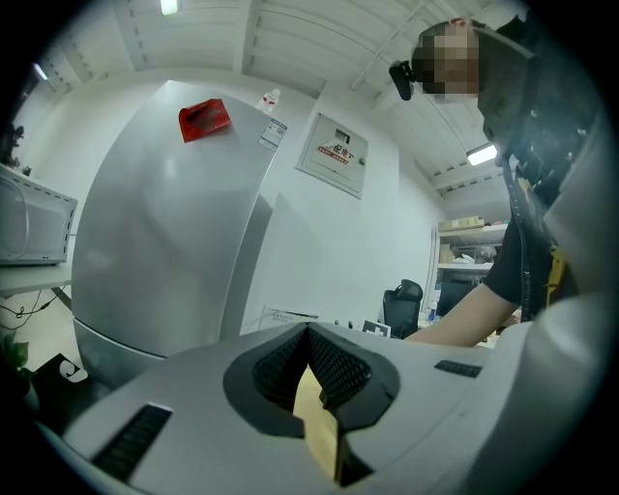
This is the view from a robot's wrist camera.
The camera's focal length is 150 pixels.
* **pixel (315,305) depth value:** 78.7 centimeters.
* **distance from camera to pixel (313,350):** 9.1 centimeters.
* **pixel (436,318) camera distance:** 113.9 centimeters.
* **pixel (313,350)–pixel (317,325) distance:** 1.8 centimeters.
